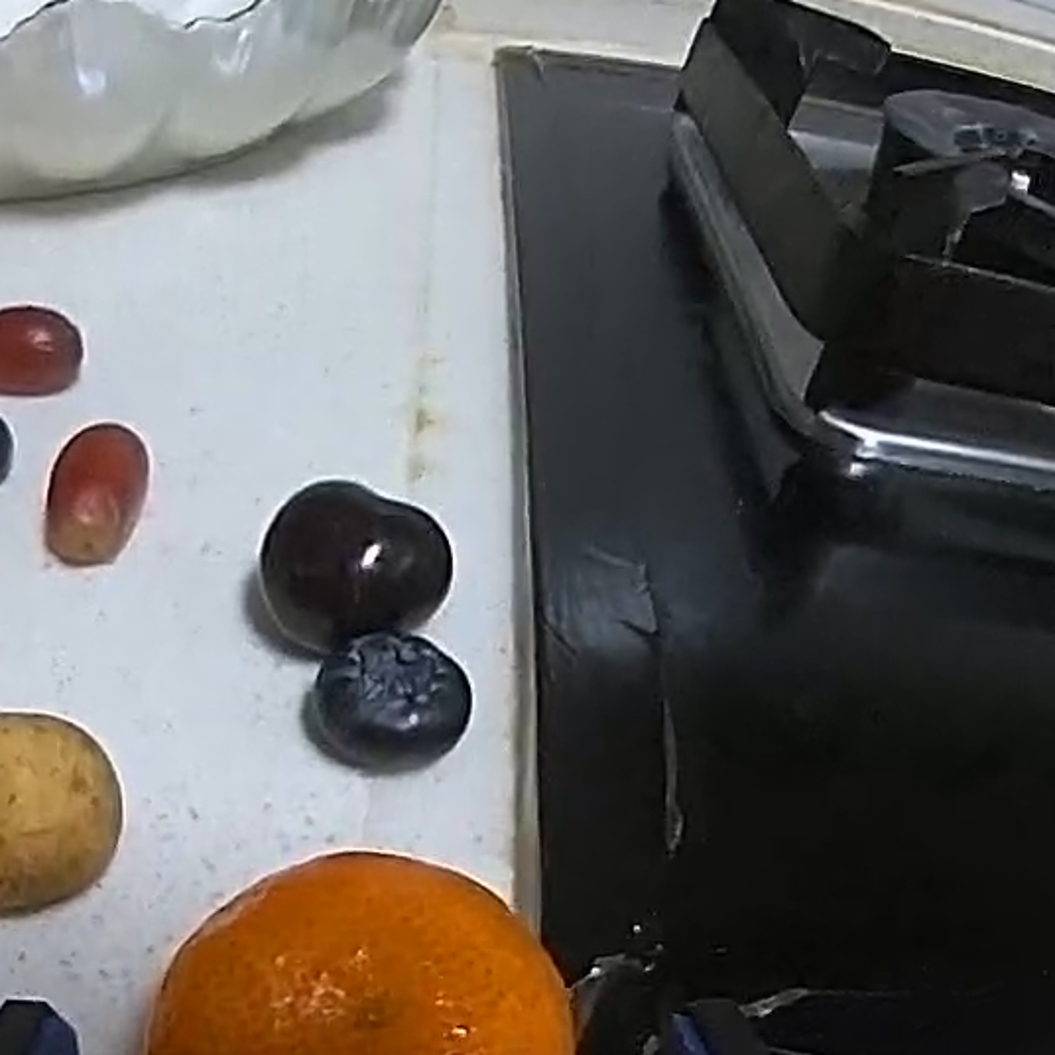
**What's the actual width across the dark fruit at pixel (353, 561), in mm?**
30 mm.

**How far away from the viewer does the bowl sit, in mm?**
251 mm.

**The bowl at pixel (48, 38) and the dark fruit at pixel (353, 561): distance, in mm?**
168 mm.

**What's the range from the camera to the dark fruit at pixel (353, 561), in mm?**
184 mm.

